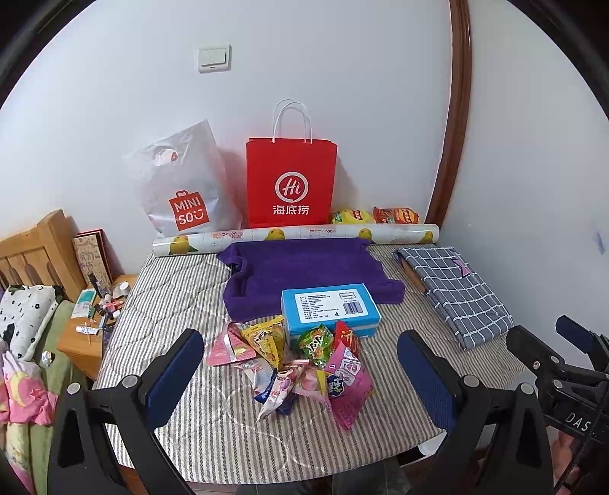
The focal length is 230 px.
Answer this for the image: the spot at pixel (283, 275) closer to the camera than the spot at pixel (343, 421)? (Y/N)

N.

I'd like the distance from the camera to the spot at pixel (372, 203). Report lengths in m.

0.779

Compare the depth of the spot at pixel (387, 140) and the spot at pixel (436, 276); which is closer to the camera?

spot at pixel (436, 276)

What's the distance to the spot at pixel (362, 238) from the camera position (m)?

0.615

